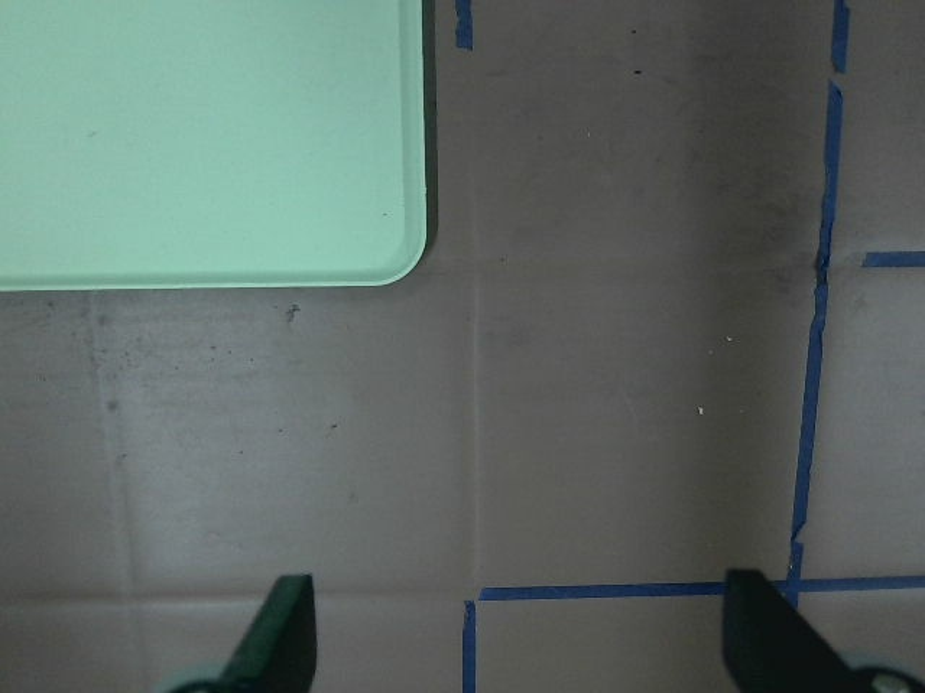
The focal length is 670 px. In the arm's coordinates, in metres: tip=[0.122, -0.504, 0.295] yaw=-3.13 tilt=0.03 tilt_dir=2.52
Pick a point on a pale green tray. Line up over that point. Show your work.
Pale green tray: at (194, 143)
Spot straight below the gripper: (474, 380)
Offset right in the picture ≈ -0.170 m
Offset up in the picture ≈ 0.156 m
Picture right, in the arm's axes = (cos(yaw), sin(yaw)) = (cos(-3.13), sin(-3.13)) = (-1.000, -0.012)
Picture up, in the arm's axes = (-sin(yaw), cos(yaw)) = (0.012, -1.000)
Move = offset right * picture right + offset up * picture up = -0.170 * (-1.000, -0.012) + 0.156 * (0.012, -1.000) = (0.172, -0.154) m
Goal = tip + move = (0.122, -0.504) + (0.172, -0.154) = (0.294, -0.658) m
Distance to move = sqrt(0.172^2 + (-0.154)^2) = 0.231 m
Lined up before moving (within 0.02 m)? 0.231 >= 0.02, so no
